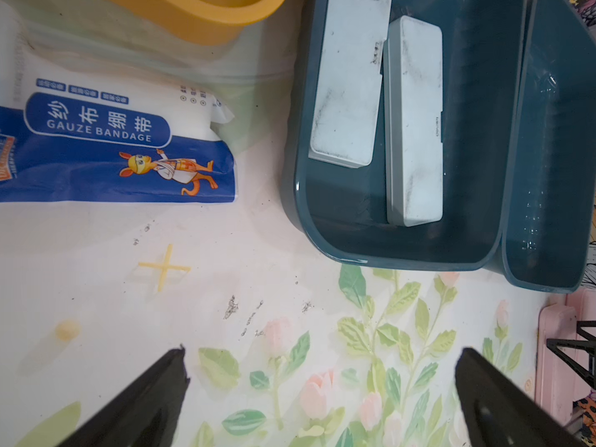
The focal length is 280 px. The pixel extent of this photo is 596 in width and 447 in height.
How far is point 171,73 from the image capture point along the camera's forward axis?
0.202 meters

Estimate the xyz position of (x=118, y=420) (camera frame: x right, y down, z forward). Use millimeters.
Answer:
(-40, 42, 70)

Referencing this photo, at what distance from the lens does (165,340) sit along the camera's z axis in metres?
0.216

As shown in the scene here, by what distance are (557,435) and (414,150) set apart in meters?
0.249

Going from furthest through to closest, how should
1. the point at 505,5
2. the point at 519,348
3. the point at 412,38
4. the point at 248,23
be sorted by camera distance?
the point at 519,348, the point at 505,5, the point at 412,38, the point at 248,23

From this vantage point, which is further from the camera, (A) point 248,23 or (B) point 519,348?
(B) point 519,348

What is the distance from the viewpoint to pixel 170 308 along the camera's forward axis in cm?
21.6

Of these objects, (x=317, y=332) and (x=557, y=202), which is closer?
(x=317, y=332)

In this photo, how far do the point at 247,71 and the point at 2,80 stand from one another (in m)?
0.138

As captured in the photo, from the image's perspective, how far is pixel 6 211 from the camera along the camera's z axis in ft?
0.575

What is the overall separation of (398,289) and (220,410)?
0.203m

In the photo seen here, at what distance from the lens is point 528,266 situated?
41.8 cm

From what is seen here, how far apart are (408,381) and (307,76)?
332mm

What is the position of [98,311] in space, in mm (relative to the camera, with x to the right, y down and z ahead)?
(-128, 52, 198)

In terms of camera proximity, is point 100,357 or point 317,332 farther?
point 317,332

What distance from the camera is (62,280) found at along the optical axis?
0.620 feet

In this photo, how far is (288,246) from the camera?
25.1 cm

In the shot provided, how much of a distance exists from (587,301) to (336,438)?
557 mm

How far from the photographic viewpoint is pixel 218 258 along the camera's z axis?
227mm

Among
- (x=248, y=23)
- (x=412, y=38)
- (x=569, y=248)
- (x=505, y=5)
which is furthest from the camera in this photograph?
(x=569, y=248)

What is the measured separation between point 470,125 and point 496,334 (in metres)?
0.305

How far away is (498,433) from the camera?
0.080 m

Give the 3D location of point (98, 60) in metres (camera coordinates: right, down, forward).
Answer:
(-0.111, -0.086, 0.164)
